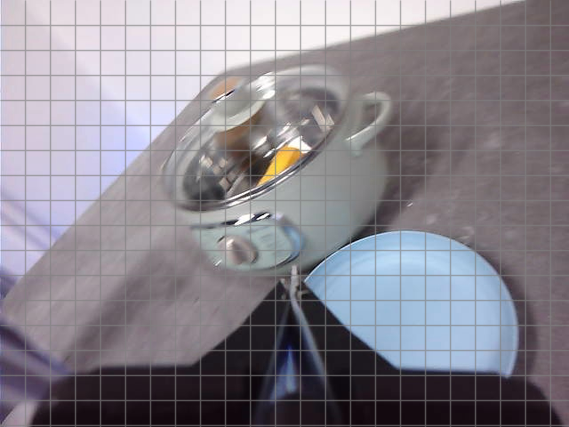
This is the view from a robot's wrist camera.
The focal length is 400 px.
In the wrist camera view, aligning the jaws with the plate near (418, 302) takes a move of 0.116 meters right and 0.138 meters down.
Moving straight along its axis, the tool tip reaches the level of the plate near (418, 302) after 0.196 meters.
